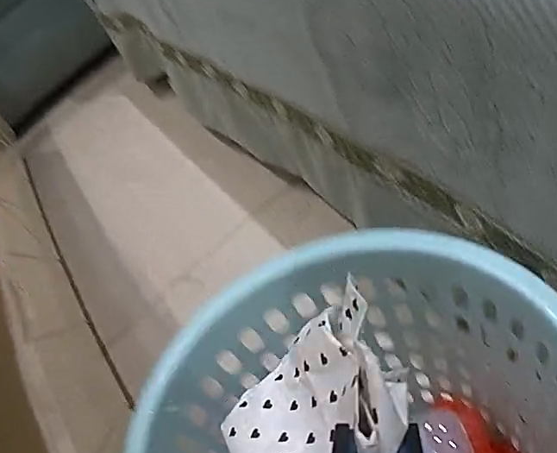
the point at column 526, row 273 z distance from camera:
25.8 centimeters.
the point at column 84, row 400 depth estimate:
44.2 centimeters.
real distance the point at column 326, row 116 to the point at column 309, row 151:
10.0 centimeters.
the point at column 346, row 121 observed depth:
41.3 centimeters.
